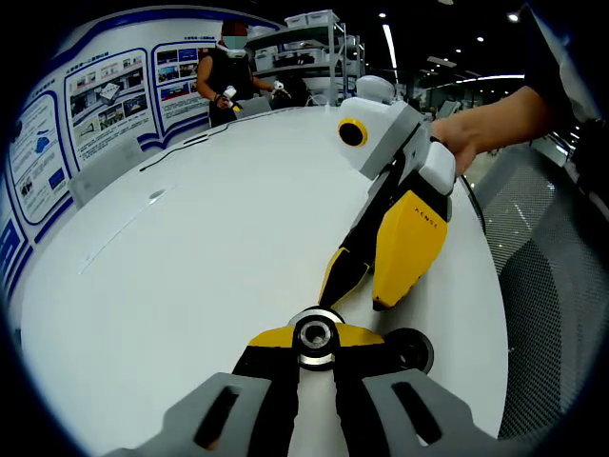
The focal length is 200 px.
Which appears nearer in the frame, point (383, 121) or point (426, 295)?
point (383, 121)

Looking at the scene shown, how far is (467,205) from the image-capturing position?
0.870 feet

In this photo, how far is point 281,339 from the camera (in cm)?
9.0

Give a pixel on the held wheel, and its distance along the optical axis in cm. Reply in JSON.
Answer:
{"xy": [314, 335], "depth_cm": 12.5}

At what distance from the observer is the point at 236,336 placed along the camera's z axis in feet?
0.443

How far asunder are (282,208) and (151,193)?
0.348 metres

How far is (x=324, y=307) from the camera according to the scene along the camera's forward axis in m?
0.137

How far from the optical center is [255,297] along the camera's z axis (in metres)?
0.164

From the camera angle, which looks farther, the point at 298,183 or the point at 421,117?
the point at 298,183

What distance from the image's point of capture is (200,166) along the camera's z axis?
440 millimetres

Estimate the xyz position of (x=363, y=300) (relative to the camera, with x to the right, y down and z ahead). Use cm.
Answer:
(4.4, 5.6, 15.8)

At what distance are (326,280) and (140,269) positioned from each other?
231mm

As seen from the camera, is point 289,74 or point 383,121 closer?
point 383,121

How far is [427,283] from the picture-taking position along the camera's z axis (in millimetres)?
164

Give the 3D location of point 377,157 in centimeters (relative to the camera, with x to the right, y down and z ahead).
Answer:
(5.9, -6.7, 16.3)

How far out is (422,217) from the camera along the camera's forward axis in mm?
81

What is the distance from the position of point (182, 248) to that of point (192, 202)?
12.0 centimetres

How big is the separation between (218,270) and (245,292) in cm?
4.3
